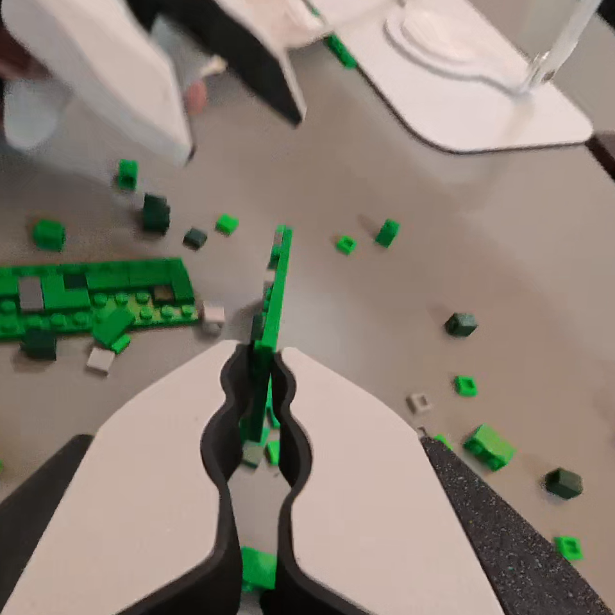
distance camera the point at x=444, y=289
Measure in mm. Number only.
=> 267
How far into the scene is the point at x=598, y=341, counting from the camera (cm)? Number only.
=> 27.9
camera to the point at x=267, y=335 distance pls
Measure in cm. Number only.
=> 13.2
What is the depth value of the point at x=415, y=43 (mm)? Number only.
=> 412
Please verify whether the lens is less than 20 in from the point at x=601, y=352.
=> yes
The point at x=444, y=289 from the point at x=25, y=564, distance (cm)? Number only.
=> 23.3
